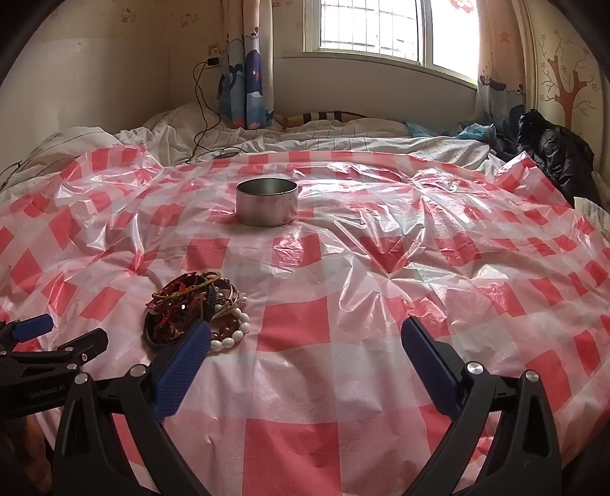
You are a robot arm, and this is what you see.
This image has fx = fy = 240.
- Which one is more distant from the lens: the round metal tin at column 265, row 203 or the red-and-white checked plastic sheet at column 297, row 332?
- The round metal tin
- What depth does the camera see the spot at pixel column 245, row 130 at? A rough figure will do.
- Around 0.85 m
- what is distance of the spot at pixel column 440, row 436 to the camera
A rough figure will do.
- Around 0.09 m
- Could you check if the spot at pixel column 151, row 404 is closer to the camera than 0.02 m? True or false?
- False
- The spot at pixel column 416, row 349 is how far from the camera? A rough figure will do.
- Around 0.09 m
- depth from camera for the spot at pixel column 272, row 272
A rough figure will do.
- Around 0.25 m
- Can you tell how much farther the camera is from the spot at pixel column 220, row 78 than from the spot at pixel column 371, row 381? A rough figure will do.
- Around 0.73 m
